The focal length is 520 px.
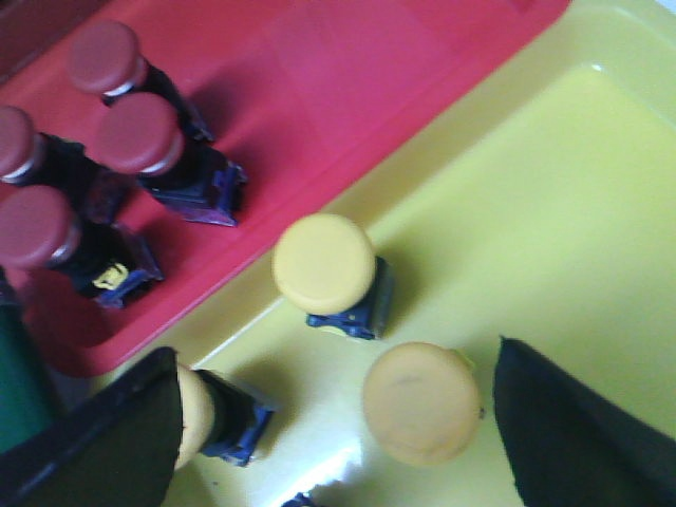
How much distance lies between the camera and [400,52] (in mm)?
302

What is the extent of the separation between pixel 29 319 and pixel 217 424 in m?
0.120

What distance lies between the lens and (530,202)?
0.844 feet

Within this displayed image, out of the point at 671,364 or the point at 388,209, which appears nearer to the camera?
the point at 671,364

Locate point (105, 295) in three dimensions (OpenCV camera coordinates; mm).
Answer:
(-117, 27, 267)

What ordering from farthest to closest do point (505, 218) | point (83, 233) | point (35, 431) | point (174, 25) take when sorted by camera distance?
point (174, 25) → point (505, 218) → point (83, 233) → point (35, 431)

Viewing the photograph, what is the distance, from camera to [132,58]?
0.241 m

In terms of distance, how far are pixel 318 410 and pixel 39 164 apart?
0.581ft

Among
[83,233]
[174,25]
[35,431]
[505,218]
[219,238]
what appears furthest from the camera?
[174,25]

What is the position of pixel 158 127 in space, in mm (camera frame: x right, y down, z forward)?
(-75, -49, 222)

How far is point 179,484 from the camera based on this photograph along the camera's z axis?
9.61 inches

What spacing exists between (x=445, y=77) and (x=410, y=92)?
3.9 centimetres

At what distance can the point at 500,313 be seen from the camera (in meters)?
0.244

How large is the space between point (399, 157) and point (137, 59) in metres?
0.131

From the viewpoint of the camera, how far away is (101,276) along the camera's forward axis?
0.252 meters

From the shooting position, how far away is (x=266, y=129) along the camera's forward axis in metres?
0.307

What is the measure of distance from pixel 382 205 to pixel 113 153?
0.128 meters

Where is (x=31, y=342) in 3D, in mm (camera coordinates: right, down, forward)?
(-133, 44, 229)

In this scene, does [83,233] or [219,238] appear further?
[219,238]

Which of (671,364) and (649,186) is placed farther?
(649,186)

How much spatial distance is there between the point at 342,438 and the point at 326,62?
0.211 meters

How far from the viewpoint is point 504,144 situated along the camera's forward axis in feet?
0.884

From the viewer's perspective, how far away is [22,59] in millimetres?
360
